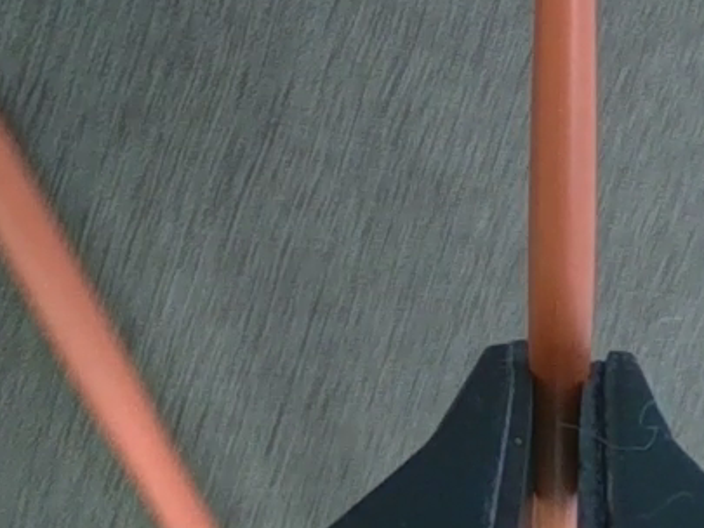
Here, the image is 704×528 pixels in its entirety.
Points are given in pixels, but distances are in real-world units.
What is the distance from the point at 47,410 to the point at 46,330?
1.4cm

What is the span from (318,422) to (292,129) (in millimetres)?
59

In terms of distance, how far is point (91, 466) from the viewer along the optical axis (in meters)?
0.20

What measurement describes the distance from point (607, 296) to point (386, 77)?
86mm

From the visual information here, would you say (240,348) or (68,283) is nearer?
(68,283)

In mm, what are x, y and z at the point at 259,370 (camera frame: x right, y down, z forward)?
(-15, 19, 210)

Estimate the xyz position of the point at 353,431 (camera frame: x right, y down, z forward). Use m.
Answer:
(0.002, 0.033, 0.227)

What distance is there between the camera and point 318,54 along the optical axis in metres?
0.20

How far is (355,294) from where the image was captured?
0.715ft

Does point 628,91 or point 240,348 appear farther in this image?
point 628,91

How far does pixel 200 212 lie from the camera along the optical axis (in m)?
0.19

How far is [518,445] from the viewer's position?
0.344 feet

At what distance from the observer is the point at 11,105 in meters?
0.17

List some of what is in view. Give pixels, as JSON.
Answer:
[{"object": "orange utensil", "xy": [567, 61]}]

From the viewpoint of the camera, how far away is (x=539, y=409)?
11.7 centimetres

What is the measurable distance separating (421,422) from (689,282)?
0.09 meters

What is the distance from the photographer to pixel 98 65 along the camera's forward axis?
177 mm
